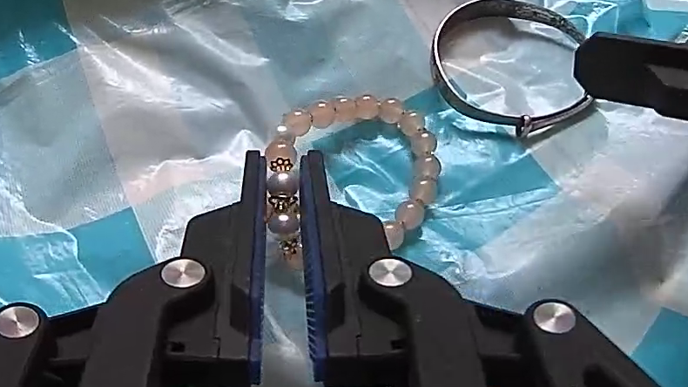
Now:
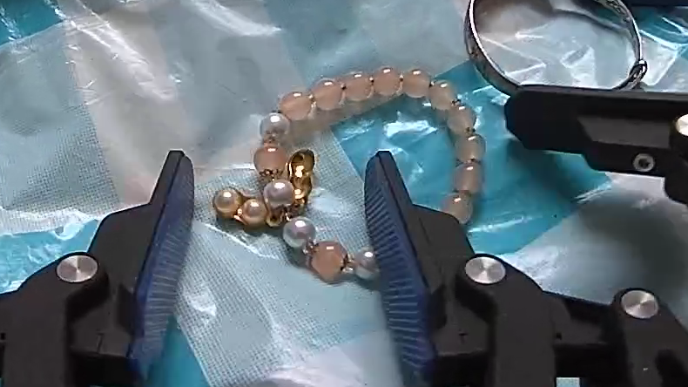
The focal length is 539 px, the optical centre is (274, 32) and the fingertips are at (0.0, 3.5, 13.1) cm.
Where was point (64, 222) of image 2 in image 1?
[78, 223]
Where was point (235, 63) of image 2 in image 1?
[229, 87]
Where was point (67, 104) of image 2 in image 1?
[81, 121]
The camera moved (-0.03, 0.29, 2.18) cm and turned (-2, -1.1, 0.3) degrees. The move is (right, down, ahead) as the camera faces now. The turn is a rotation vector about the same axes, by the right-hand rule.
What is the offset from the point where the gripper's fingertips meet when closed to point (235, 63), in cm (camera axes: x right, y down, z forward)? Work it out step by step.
Match in image 1: (229, 87)
Lens distortion: small
Without the rotation = (229, 87) rotated by (2, 1.1, -0.3) degrees = (240, 68)
Disparity in x = 240 - 235 = 5 px, too small to triangulate
Estimated depth ≈ 14.4 cm
Right of the camera = (x - centre x) × depth / focal length = (235 - 274) × 14.4 / 539 = -1.0 cm
Down from the camera = (y - centre y) × depth / focal length = (63 - 32) × 14.4 / 539 = 0.8 cm
Offset = (right, down, depth) - fingertips = (-1.0, 0.8, 14.4) - (0.0, 3.5, 13.1) = (-1.0, -2.7, 1.3) cm
Would the fingertips close on that exact spot? no
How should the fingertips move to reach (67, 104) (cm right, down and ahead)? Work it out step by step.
Match in image 1: (81, 121)
Lens distortion: small
Without the rotation = (81, 121) rotated by (2, 1.1, -0.3) degrees = (94, 102)
Disparity in x = 94 - 67 = 27 px
Pixels from centre = 94 - 274 = -180 px
Depth = (focal length × move right - pixels from centre × move ahead) / disparity = (539 × (-0.03) - (-180) × 2.18) / 27 = (-16.17 - (-392.4)) / 27 = 376.23 / 27 = 13.9 cm
Right of the camera ≈ -5.7 cm
Down from the camera ≈ 2.0 cm
Offset = (right, down, depth) - fingertips = (-5.7, 2.0, 13.9) - (0.0, 3.5, 13.1) = (-5.7, -1.5, 0.8) cm
Would the fingertips close on that exact spot? no
